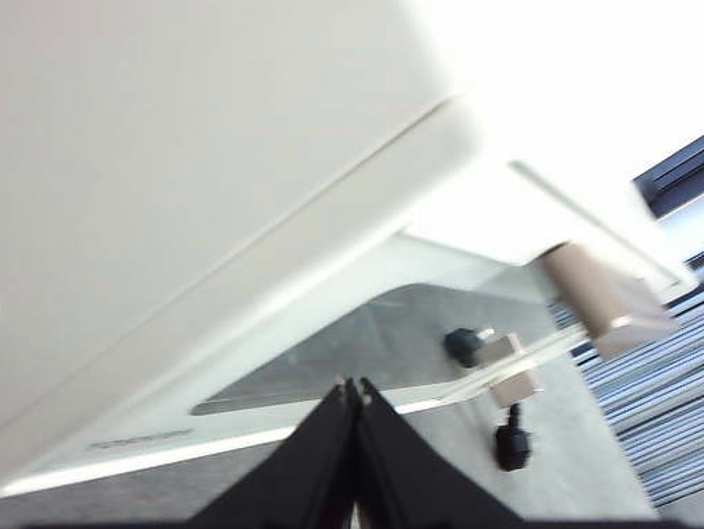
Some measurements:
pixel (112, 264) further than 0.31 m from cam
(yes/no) no
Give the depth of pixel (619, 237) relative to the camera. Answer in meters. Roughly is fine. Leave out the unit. 0.20
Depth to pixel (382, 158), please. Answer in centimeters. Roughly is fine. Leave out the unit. 12
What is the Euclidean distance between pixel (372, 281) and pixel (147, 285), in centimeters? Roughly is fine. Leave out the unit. 5
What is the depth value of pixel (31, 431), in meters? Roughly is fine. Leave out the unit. 0.17
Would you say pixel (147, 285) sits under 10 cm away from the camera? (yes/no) no
